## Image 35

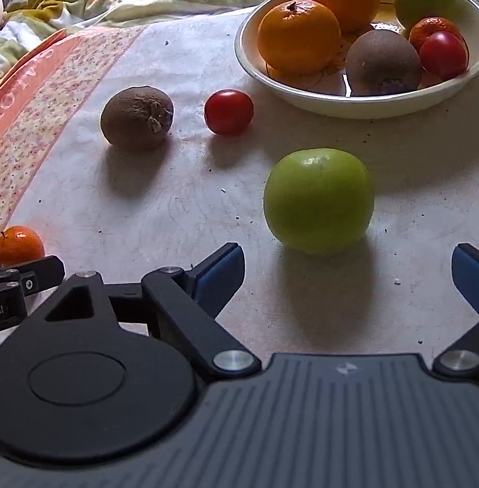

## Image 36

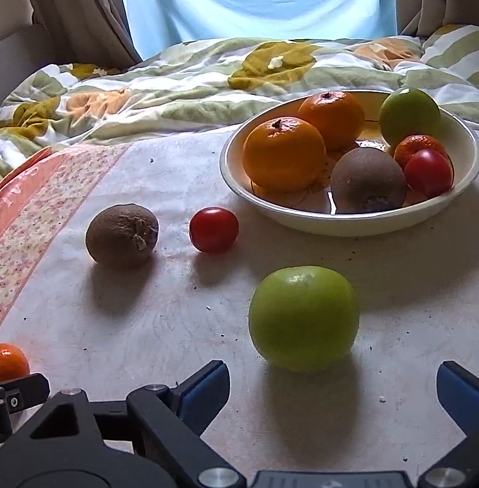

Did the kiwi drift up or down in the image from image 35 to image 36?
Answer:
down
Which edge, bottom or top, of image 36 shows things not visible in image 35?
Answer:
top
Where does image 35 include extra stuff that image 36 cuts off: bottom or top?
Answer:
bottom
